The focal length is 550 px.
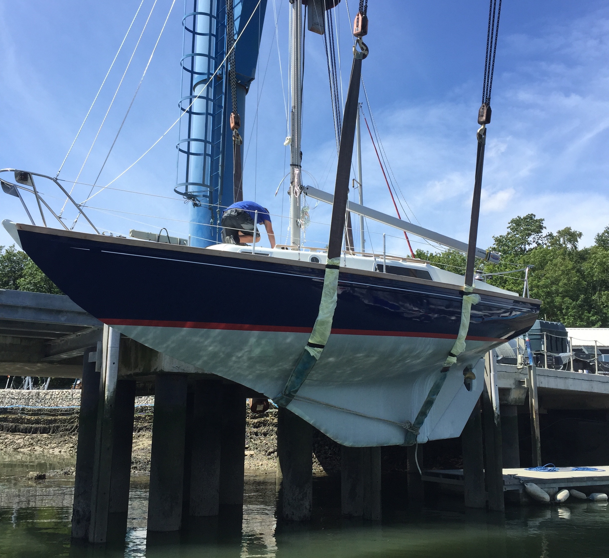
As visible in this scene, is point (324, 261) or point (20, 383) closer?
point (324, 261)

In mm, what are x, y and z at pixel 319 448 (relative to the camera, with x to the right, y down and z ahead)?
(498, 5562, 18203)

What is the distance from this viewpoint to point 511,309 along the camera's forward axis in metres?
8.89

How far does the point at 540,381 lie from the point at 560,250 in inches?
1003

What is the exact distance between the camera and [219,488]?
34.5ft

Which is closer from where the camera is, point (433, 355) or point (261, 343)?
point (261, 343)

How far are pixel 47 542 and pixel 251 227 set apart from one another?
5.41 m

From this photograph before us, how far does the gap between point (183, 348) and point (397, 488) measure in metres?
9.63

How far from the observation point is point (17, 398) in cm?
2242

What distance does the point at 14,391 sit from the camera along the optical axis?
74.8 feet

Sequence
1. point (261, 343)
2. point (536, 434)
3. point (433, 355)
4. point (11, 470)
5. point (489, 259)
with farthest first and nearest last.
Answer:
point (11, 470) > point (536, 434) > point (489, 259) > point (433, 355) > point (261, 343)

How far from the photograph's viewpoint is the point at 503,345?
13742 millimetres

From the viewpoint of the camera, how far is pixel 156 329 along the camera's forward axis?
20.8 ft

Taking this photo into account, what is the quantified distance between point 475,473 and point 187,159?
9782mm

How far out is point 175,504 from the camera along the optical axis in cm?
788

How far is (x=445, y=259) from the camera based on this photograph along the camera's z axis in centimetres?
3453

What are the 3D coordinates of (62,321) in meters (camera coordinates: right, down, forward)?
(-3.50, 0.62, 8.02)

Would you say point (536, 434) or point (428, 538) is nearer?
point (428, 538)

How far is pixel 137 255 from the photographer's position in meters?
6.07

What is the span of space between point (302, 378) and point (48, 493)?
31.4 feet

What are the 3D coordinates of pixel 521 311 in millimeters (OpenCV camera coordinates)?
(3557, 527, 9102)

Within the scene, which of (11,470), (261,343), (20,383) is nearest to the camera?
(261,343)

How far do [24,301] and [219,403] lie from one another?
380 cm
